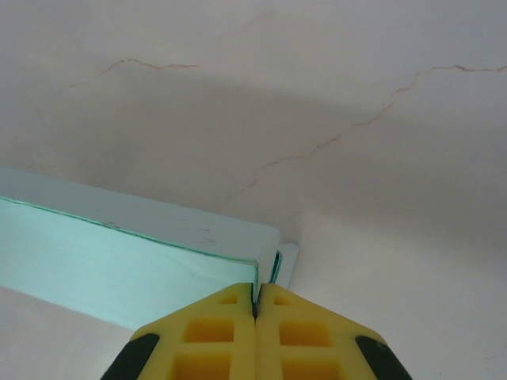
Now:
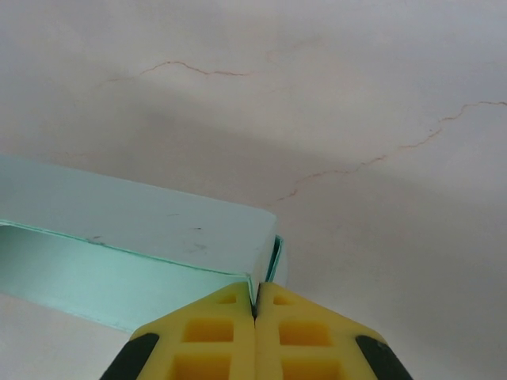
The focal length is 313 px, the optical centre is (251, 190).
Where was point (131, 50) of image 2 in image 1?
[84, 52]
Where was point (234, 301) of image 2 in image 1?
on the gripper
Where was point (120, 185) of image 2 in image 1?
[61, 224]
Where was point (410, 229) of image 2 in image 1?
[365, 207]
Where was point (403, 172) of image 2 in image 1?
[357, 151]
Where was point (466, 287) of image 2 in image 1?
[418, 258]
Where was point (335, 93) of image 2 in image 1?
[287, 74]
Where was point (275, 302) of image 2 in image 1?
on the gripper
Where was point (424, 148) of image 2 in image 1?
[377, 124]
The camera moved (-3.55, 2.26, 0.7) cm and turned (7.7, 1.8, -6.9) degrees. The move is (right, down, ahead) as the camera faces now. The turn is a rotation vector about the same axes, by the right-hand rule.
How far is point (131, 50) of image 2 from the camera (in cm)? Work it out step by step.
Same point in image 1: (84, 52)
Lens distortion: small
Without the rotation = (84, 52) rotated by (-7.7, -1.8, 6.9) degrees = (95, 79)
Disparity in x = 95 - 131 = -36 px
Pixels from centre = 95 - 251 = -156 px
Depth = (focal length × move right - pixels from centre × move ahead) / disparity = (313 × (-3.55) - (-156) × 0.7) / (-36) = (-1111.15 - (-109.2)) / (-36) = -1001.95 / (-36) = 27.8 cm
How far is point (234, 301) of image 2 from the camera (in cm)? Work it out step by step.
Same point in image 1: it moves with the camera, so can't triangulate
Depth by eye ≈ 8.0 cm
